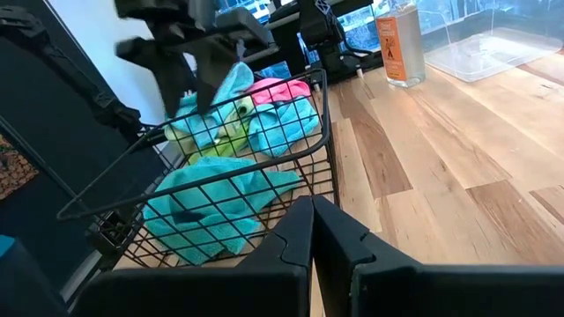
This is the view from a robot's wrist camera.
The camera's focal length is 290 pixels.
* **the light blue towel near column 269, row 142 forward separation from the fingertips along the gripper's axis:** 0.384 m
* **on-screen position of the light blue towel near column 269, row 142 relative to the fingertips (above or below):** above
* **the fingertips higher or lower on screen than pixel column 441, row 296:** higher
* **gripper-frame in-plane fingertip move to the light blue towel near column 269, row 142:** left by 0.043 m / down by 0.094 m
